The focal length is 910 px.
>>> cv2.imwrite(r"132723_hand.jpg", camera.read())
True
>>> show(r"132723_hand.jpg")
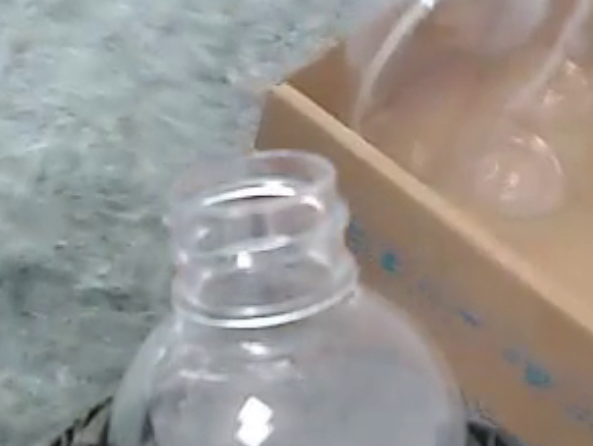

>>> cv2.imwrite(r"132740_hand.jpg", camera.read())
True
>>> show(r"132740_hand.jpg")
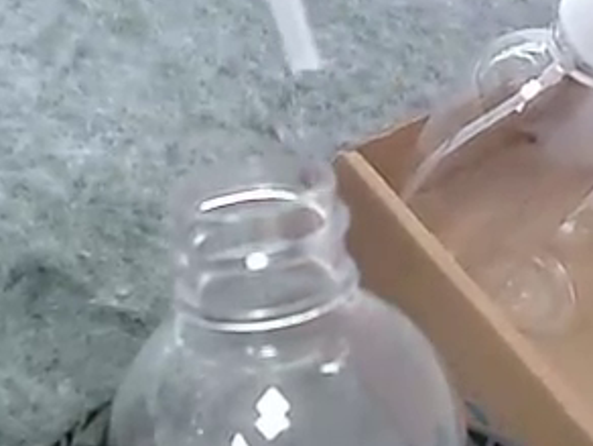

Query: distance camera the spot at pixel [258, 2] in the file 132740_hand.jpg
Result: About 12.9 in.
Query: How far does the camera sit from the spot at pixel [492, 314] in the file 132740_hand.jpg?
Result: About 8.6 in.
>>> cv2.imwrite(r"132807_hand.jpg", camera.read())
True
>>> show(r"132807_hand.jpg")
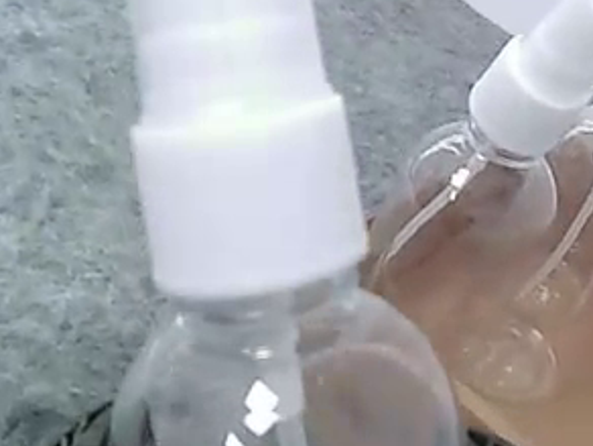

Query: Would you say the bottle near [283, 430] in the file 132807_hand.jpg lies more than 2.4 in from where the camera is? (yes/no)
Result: Yes.
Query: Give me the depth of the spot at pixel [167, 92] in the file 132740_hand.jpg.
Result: About 11.1 in.
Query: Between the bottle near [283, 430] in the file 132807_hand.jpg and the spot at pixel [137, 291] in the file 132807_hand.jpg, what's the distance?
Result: About 6.9 in.
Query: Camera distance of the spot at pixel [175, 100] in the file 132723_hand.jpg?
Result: About 11.0 in.
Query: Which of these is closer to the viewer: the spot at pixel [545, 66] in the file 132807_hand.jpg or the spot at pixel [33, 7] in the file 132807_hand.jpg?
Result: The spot at pixel [545, 66] in the file 132807_hand.jpg.
